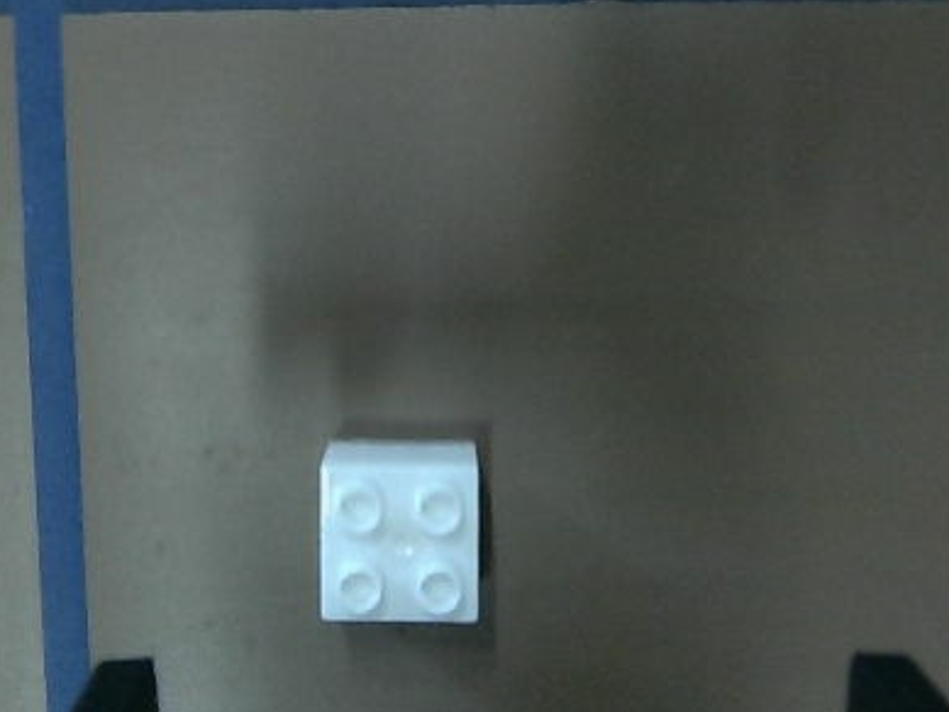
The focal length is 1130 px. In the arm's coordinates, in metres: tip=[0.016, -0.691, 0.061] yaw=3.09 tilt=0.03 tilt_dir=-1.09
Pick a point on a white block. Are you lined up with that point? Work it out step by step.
White block: pixel (401, 501)
Where the gripper would land: (490, 531)
Offset right in the picture ≈ -0.017 m
Offset up in the picture ≈ 0.006 m
Picture right, in the arm's axes = (cos(yaw), sin(yaw)) = (cos(3.09), sin(3.09)) = (-0.999, 0.052)
Picture up, in the arm's axes = (-sin(yaw), cos(yaw)) = (-0.052, -0.999)
Move = offset right * picture right + offset up * picture up = -0.017 * (-0.999, 0.052) + 0.006 * (-0.052, -0.999) = (0.017, -0.007) m
New position = tip + move = (0.016, -0.691) + (0.017, -0.007) = (0.033, -0.698) m
Length of the move = sqrt(0.017^2 + (-0.007)^2) = 0.018 m
Lined up (within 0.02 m)? 0.018 < 0.02, so yes
